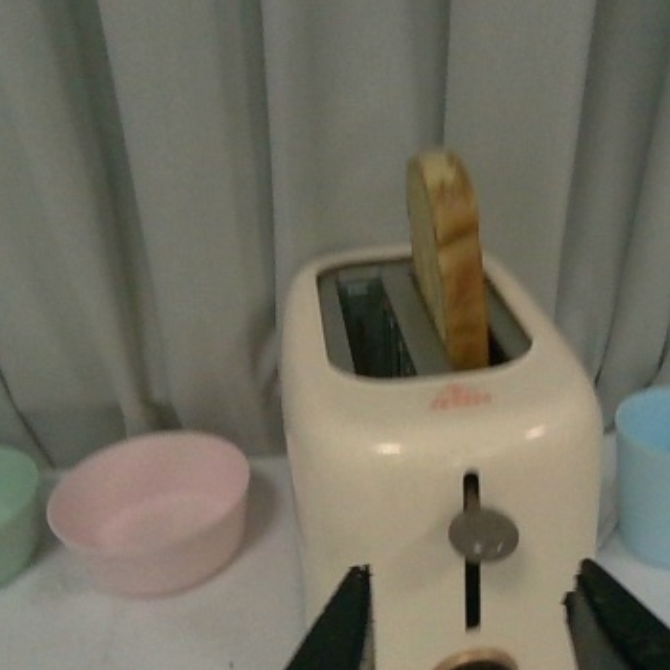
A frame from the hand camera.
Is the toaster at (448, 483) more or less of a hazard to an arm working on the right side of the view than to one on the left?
more
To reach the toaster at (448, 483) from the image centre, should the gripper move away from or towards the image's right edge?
towards
